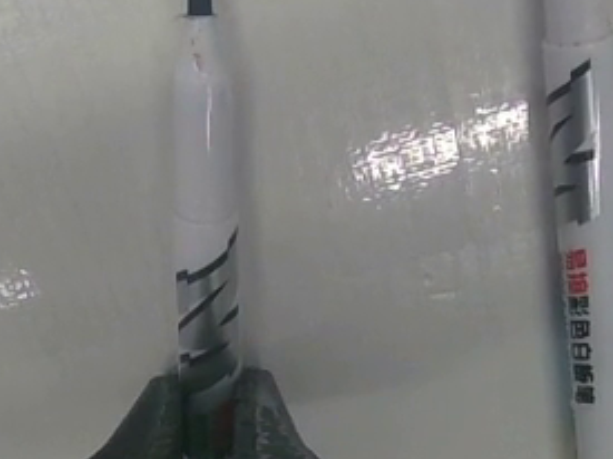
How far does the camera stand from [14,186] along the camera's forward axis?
0.127 m

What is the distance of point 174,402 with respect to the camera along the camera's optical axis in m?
0.126

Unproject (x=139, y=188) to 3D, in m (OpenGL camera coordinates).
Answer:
(-0.025, 0.006, -0.129)

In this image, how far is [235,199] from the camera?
130 mm

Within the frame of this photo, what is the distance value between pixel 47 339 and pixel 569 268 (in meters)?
0.084

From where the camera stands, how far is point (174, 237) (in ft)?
0.432

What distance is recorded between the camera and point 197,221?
128 mm

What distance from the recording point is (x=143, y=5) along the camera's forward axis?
0.118 metres

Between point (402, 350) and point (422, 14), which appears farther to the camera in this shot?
point (402, 350)

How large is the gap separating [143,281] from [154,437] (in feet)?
0.110

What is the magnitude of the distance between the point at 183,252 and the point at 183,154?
1.5cm

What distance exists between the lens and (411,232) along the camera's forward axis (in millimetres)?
136

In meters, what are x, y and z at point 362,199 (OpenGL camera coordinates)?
(0.008, 0.005, -0.133)

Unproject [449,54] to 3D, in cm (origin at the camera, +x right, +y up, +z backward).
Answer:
(2.0, 2.5, -12.5)

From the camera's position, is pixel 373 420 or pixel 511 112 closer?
pixel 511 112

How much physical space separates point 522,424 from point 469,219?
0.139ft

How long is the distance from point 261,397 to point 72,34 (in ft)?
0.192

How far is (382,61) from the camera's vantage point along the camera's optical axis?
0.124m

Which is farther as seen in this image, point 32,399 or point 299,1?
point 32,399

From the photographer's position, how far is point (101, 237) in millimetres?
132

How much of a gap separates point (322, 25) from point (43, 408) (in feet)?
0.258
